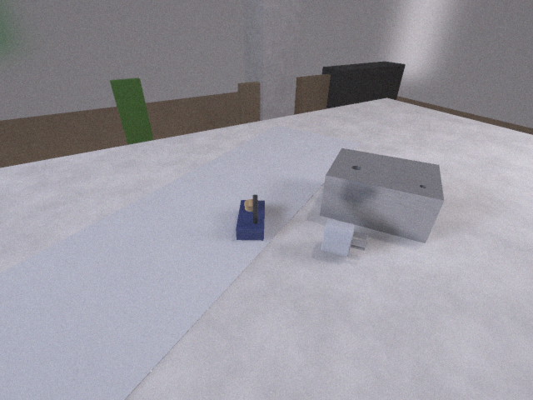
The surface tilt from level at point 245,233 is 89 deg.
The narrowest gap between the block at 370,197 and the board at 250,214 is 7.3 cm.
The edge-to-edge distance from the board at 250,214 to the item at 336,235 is 6.7 cm.
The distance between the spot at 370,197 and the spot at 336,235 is 7.4 cm.
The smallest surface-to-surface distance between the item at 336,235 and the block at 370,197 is 4.3 cm.
